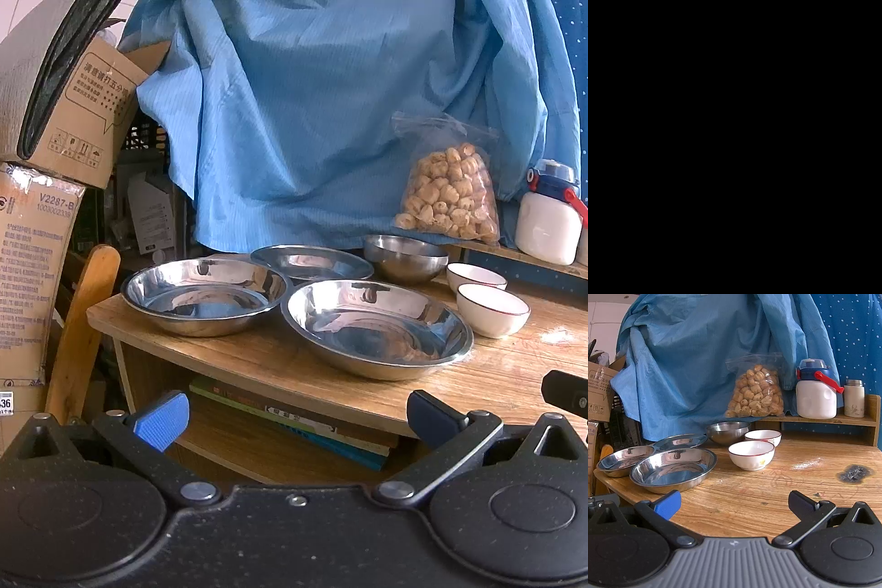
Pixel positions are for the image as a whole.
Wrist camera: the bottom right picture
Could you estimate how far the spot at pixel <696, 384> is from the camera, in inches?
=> It's roughly 21.9in from the lens.
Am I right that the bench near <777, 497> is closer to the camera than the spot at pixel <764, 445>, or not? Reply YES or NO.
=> YES.
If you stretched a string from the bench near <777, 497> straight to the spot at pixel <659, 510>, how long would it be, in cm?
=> Around 17.0cm.
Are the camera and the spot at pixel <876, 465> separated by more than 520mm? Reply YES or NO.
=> NO.
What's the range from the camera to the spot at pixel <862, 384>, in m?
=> I'd say 0.355m.
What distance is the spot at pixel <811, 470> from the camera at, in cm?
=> Roughly 28.0cm.
